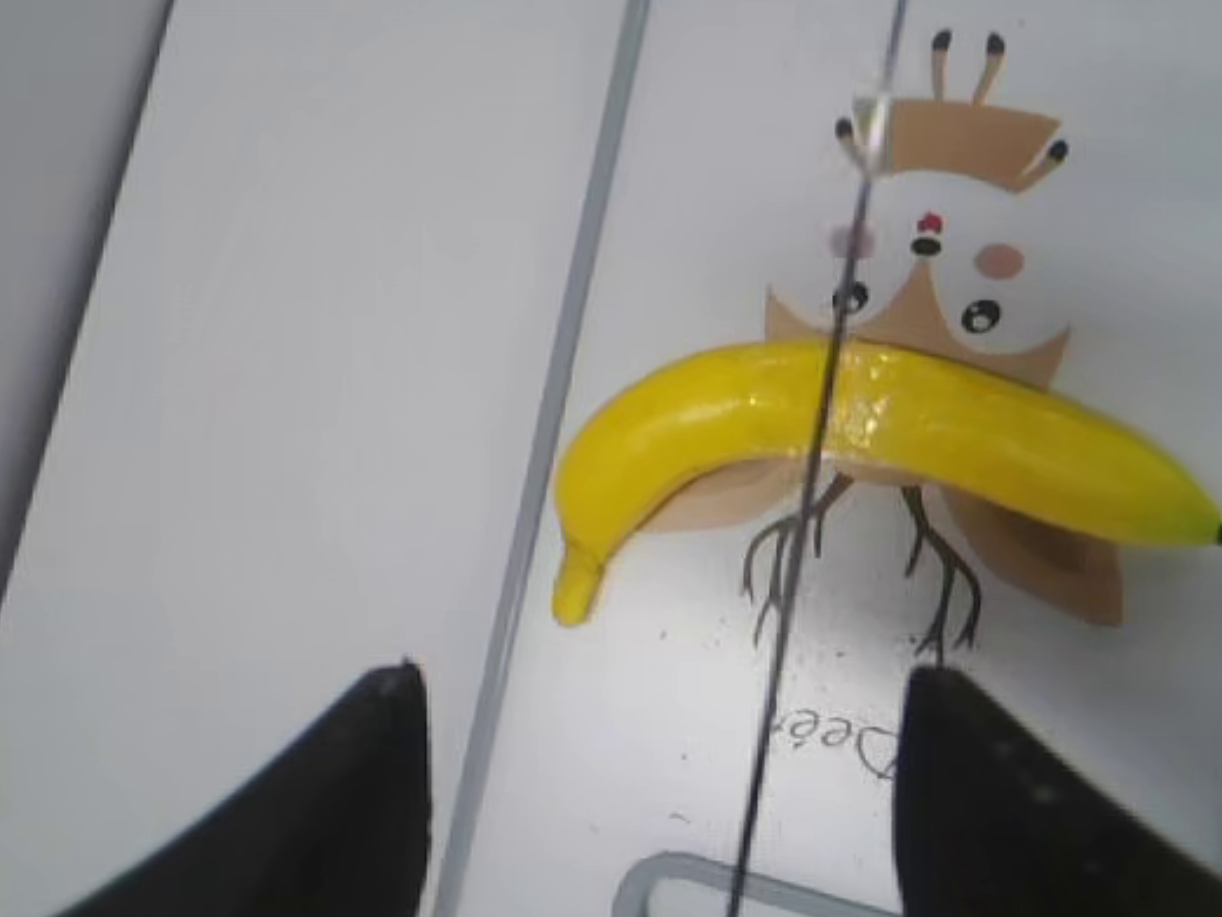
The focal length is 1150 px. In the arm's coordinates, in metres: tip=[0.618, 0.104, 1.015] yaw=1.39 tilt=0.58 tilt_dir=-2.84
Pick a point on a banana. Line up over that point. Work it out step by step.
Banana: at (866, 439)
Going straight down, the gripper lands at: (875, 678)
Error right in the picture: about 0.002 m
Error up in the picture: about 0.064 m
Picture right, in the arm's axes = (cos(yaw), sin(yaw)) = (cos(1.39), sin(1.39)) = (0.180, 0.984)
Picture up, in the arm's axes = (-sin(yaw), cos(yaw)) = (-0.984, 0.180)
Move = error right * picture right + error up * picture up = 0.002 * (0.180, 0.984) + 0.064 * (-0.984, 0.180) = (-0.063, 0.013) m
Goal = tip + move = (0.618, 0.104) + (-0.063, 0.013) = (0.555, 0.117) m
Length of the move = sqrt((-0.063)^2 + 0.013^2) = 0.064 m
Lined up already (within 0.02 m)? 0.064 >= 0.02, so no
